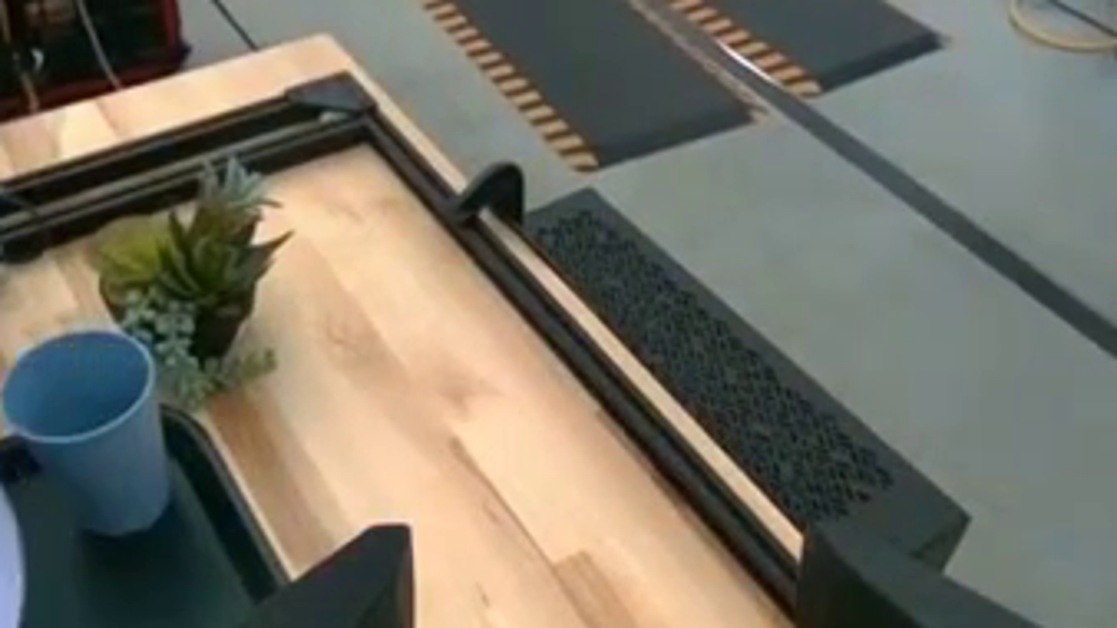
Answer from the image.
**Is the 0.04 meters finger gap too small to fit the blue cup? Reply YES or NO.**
YES

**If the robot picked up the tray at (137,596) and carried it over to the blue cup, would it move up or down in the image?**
up

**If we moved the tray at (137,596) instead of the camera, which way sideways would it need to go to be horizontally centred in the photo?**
right

